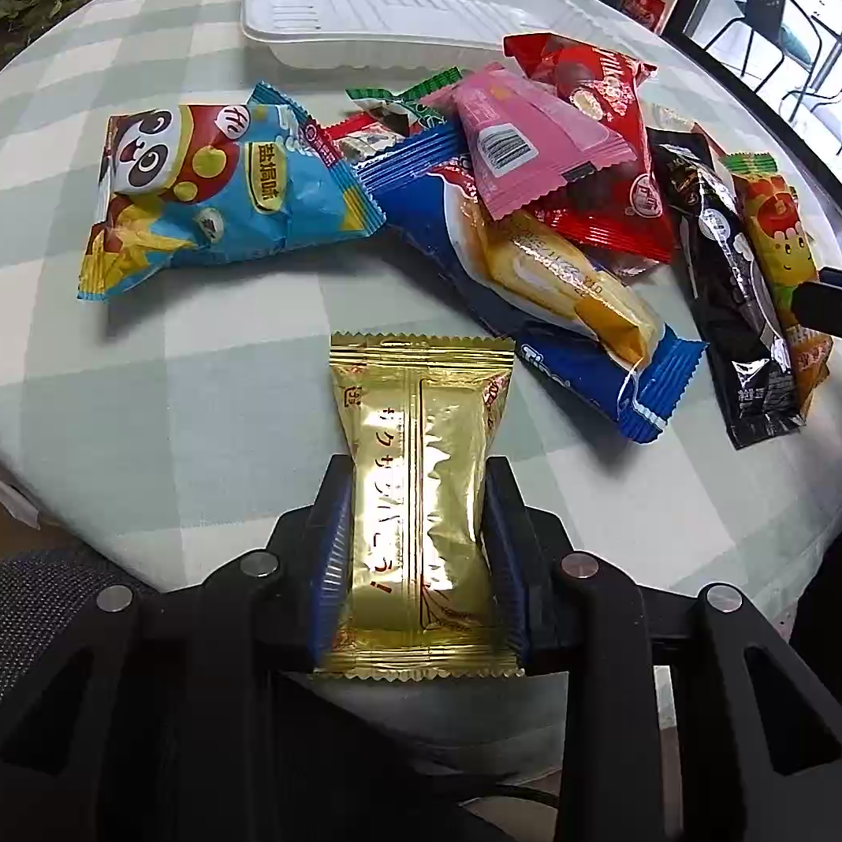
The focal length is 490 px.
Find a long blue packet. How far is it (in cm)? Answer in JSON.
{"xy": [527, 283], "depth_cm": 15.8}
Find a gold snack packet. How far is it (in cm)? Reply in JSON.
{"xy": [417, 400], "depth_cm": 12.2}
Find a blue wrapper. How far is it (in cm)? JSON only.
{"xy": [198, 184], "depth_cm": 13.9}
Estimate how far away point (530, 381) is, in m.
0.168
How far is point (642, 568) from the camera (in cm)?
13.6
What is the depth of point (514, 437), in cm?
15.6
